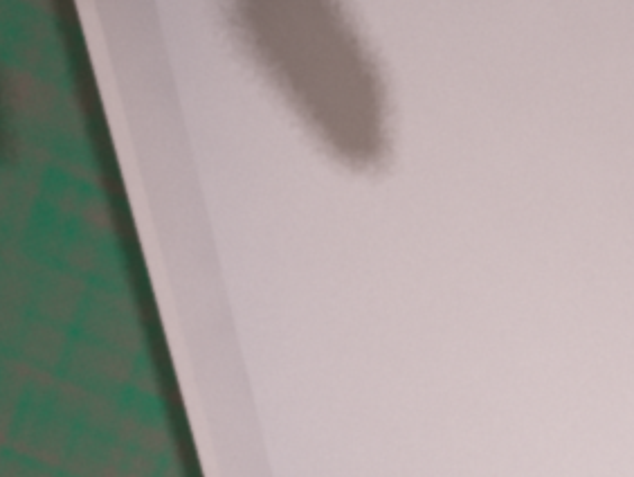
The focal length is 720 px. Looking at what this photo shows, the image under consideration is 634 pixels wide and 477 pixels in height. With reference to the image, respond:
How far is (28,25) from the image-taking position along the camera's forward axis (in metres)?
0.174

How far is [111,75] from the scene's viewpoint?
0.134 meters

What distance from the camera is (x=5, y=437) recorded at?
0.183 meters

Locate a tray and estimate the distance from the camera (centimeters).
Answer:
[628, 275], 15.7 centimeters

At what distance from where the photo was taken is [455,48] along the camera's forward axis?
159mm

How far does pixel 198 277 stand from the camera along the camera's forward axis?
152 millimetres

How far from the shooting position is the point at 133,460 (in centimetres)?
17.9

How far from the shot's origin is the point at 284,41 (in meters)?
0.163
